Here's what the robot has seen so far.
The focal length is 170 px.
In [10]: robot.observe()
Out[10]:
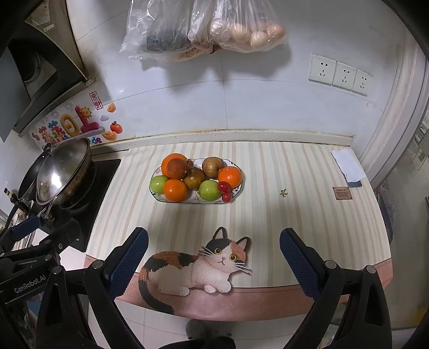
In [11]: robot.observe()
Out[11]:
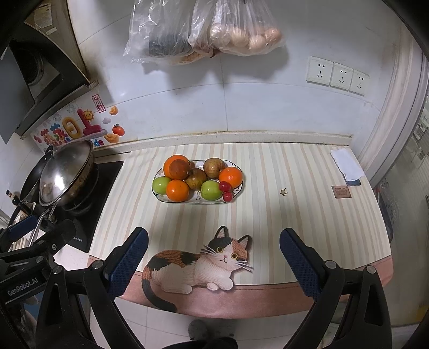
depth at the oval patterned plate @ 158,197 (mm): 466
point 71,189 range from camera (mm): 384
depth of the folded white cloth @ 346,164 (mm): 463
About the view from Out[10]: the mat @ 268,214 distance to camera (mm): 415
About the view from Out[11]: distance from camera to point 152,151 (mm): 645
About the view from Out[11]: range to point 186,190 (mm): 439
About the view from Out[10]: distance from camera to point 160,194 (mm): 468
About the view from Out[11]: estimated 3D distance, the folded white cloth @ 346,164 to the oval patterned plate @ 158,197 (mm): 660
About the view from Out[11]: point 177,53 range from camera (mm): 292
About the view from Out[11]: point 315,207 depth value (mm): 412
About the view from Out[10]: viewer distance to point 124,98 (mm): 467
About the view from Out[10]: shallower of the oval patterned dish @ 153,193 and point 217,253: point 217,253
